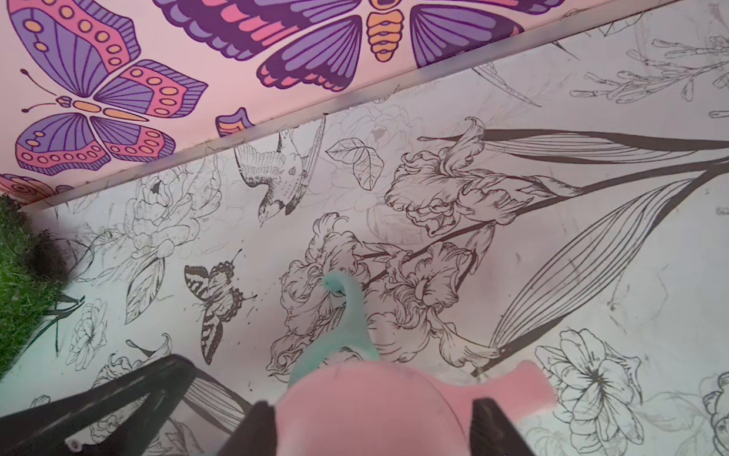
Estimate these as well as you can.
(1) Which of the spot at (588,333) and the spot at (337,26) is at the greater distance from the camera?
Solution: The spot at (337,26).
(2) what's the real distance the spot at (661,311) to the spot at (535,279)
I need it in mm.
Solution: 70 mm.
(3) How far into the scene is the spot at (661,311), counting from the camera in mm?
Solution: 237 mm.
